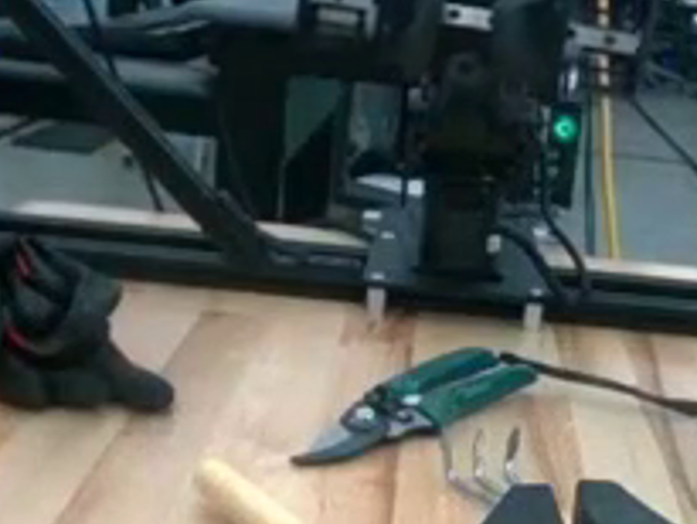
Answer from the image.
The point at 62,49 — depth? 0.744 m
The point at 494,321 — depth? 0.747 m
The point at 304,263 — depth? 0.769 m
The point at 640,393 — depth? 0.621 m
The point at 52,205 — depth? 0.882 m
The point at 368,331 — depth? 0.711 m
